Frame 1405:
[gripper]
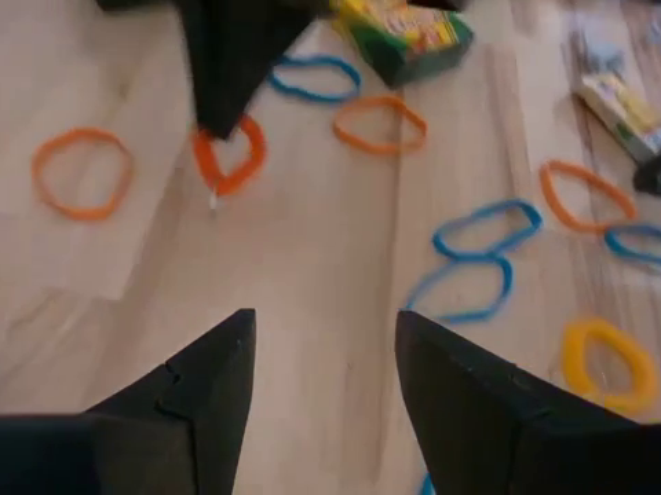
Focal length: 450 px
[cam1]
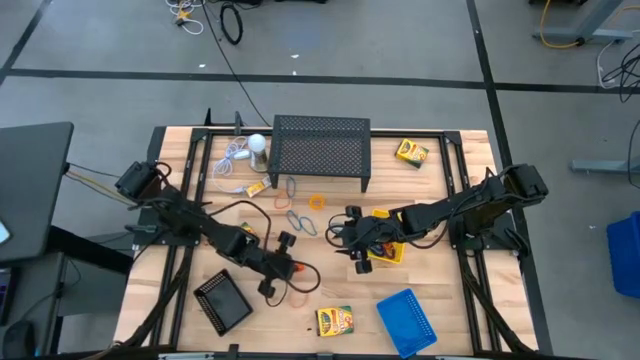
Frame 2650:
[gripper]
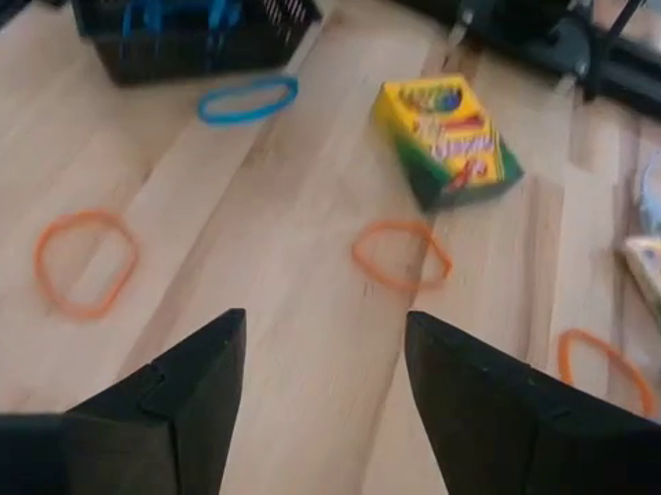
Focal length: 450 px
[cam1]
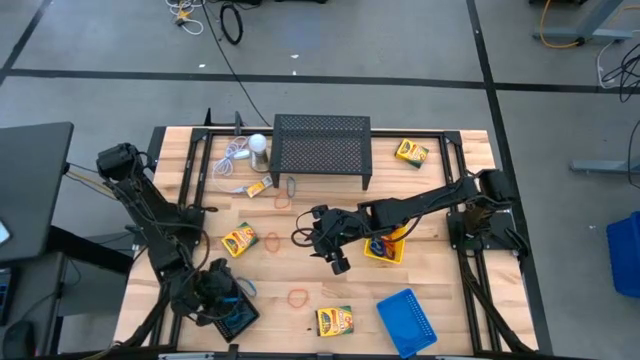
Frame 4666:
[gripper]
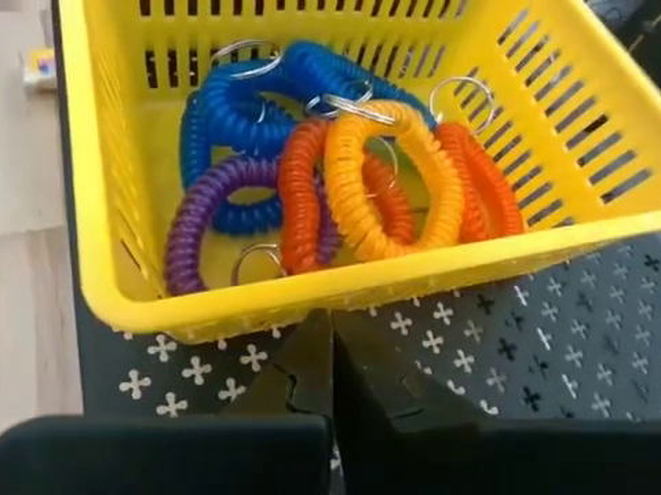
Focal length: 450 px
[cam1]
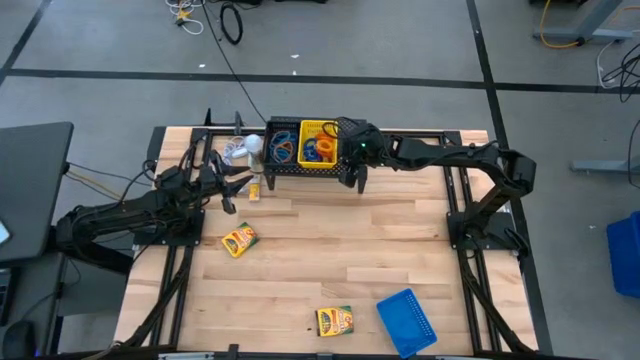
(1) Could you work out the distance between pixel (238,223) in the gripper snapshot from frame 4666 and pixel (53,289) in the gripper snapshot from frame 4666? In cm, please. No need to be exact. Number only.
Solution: 17
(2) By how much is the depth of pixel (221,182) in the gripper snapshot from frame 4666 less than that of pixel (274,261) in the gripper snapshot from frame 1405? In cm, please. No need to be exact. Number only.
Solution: 12
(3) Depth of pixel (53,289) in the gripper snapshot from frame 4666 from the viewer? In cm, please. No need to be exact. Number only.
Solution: 24
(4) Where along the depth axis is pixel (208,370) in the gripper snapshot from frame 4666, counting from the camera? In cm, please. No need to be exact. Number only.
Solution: 12
